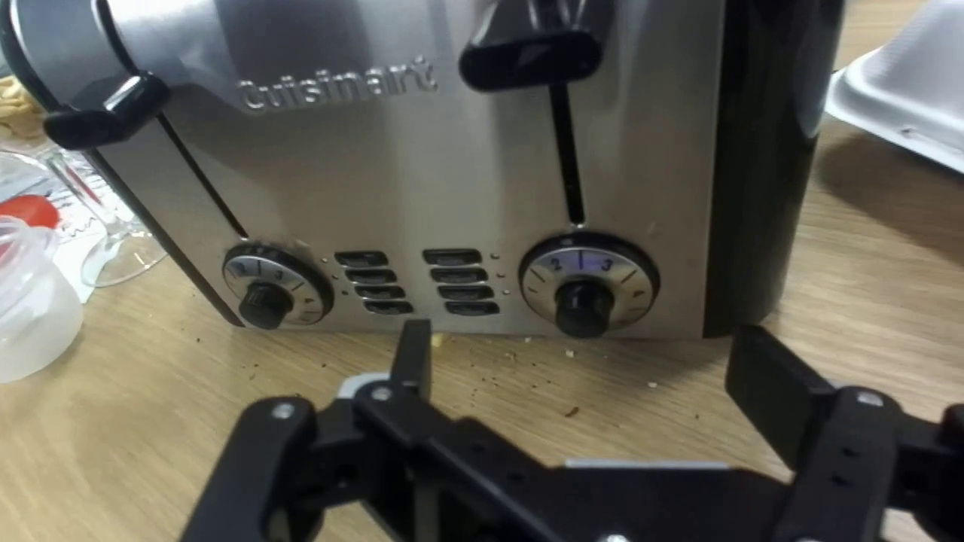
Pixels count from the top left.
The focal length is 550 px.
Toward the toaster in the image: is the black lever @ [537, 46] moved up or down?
Down.
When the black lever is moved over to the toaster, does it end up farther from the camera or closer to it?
Farther.
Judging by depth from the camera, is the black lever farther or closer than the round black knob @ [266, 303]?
Closer.
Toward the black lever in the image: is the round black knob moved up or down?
Up.
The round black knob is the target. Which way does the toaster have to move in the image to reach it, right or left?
Left.
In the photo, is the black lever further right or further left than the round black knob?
Right.
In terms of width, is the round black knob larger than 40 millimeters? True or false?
False.
